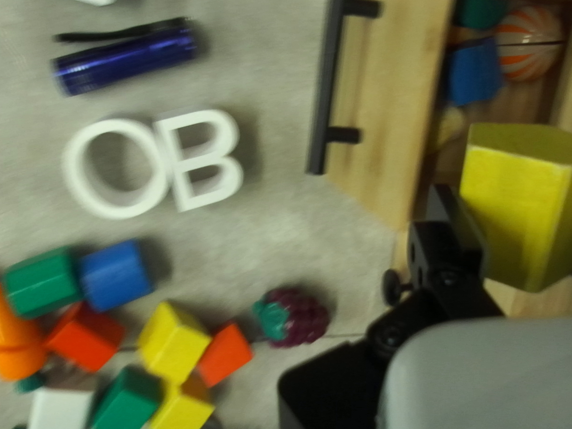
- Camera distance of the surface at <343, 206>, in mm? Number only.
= 418
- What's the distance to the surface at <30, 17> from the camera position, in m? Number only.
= 0.323
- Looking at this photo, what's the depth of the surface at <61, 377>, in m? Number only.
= 0.384
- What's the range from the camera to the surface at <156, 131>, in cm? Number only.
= 33.5
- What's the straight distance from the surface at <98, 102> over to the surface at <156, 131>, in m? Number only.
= 0.050
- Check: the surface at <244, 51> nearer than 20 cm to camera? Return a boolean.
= False
